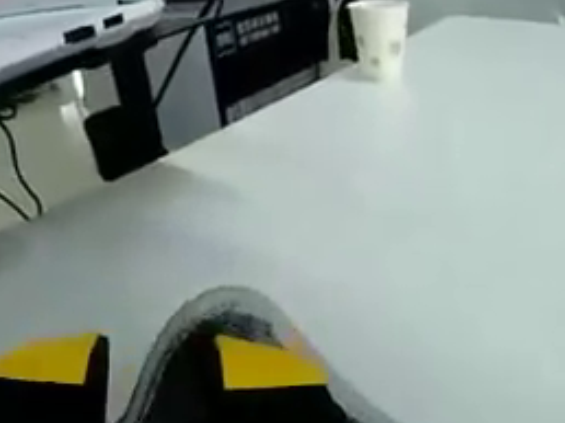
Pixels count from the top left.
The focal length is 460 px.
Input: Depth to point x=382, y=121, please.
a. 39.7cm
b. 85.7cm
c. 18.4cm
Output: a.
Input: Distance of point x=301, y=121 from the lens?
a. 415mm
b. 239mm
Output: a.
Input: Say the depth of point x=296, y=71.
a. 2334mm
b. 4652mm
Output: a.
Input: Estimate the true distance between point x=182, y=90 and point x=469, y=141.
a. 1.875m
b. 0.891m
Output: a.
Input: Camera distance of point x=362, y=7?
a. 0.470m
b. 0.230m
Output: a.
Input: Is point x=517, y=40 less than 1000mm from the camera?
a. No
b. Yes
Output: b.
